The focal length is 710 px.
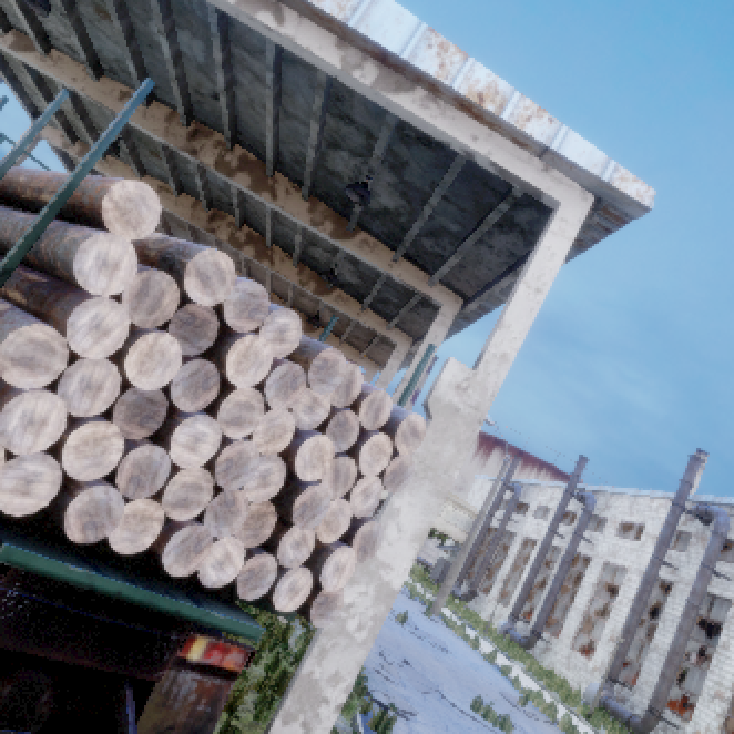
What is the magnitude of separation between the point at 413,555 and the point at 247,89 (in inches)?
373

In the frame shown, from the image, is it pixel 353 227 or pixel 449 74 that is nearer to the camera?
pixel 449 74

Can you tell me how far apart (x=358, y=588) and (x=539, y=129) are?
6.30 meters

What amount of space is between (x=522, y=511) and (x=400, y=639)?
149ft

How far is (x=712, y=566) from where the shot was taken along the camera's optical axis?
3111cm

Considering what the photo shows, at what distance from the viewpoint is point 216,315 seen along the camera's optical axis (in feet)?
14.5

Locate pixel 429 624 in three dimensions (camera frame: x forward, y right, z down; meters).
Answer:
(31.83, 2.76, 10.78)

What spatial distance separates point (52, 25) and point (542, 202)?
1138 cm

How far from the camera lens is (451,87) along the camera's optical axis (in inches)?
360

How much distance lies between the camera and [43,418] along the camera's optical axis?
12.5 ft

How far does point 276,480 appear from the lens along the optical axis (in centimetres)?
501

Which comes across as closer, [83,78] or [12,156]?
[12,156]

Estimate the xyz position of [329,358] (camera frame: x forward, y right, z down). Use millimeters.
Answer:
(4885, -246, -88)

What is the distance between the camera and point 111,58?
1511 centimetres

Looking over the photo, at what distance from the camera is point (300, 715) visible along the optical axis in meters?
8.43

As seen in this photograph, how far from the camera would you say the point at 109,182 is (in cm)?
392

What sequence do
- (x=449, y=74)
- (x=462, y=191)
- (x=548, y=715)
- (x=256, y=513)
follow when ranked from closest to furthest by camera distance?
(x=256, y=513)
(x=449, y=74)
(x=462, y=191)
(x=548, y=715)

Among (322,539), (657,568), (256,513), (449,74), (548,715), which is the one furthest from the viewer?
(657,568)

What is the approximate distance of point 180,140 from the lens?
16.1 m

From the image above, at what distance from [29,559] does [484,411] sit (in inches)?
240

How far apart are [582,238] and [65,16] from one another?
1079 cm

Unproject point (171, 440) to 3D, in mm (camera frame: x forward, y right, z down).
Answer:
(4320, -1132, 399)

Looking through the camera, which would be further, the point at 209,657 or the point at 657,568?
the point at 657,568
